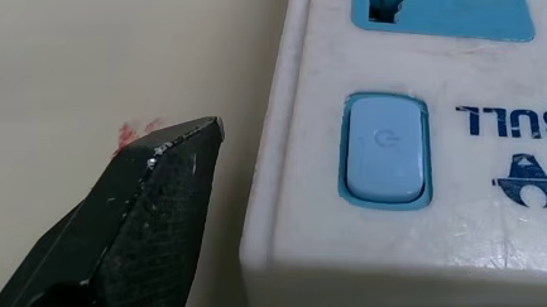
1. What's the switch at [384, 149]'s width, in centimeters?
Roughly 1.3 cm.
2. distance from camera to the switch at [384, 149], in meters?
Roughly 0.071 m.
